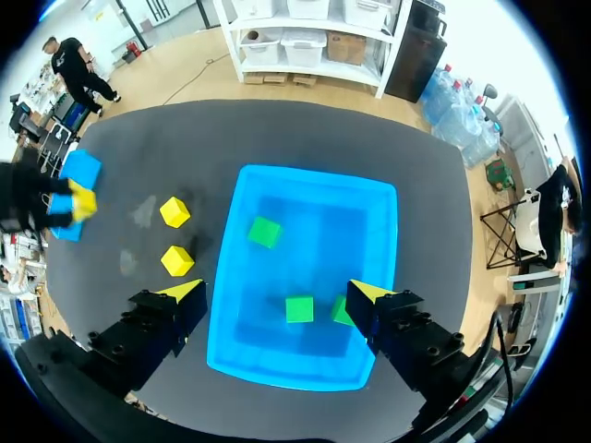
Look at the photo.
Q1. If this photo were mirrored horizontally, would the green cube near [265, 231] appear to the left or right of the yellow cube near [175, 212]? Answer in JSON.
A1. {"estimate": "left"}

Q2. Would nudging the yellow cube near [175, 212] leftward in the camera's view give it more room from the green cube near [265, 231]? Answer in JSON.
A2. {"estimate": "yes"}

